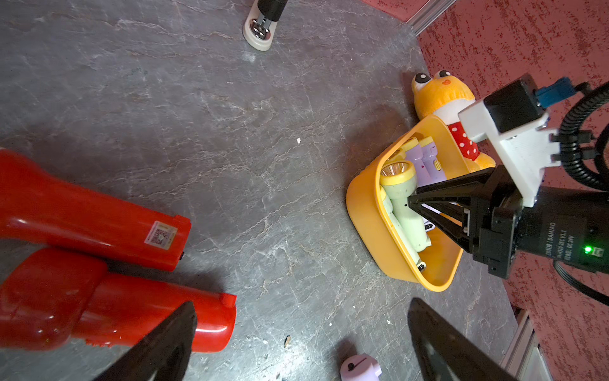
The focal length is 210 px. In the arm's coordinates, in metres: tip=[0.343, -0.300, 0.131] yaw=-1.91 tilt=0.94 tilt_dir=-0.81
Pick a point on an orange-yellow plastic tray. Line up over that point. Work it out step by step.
Orange-yellow plastic tray: at (441, 256)
Where the gripper would land: (232, 289)
Error right in the picture ≈ 0.263 m
Error up in the picture ≈ 0.031 m
Picture right, in the arm's axes = (cos(yaw), sin(yaw)) = (cos(-1.91), sin(-1.91)) = (-0.333, -0.943)
Picture up, in the arm's axes = (-sin(yaw), cos(yaw)) = (0.943, -0.333)
Move = error right × picture right + error up × picture up = 0.263 × (-0.333, -0.943) + 0.031 × (0.943, -0.333) = (-0.058, -0.258) m
Goal = tip + move = (0.343, -0.300) + (-0.058, -0.258) = (0.285, -0.558) m
Distance to move = √((-0.058)² + (-0.258)²) = 0.264 m
Lined up already (within 0.02 m)? 0.264 ≥ 0.02, so no
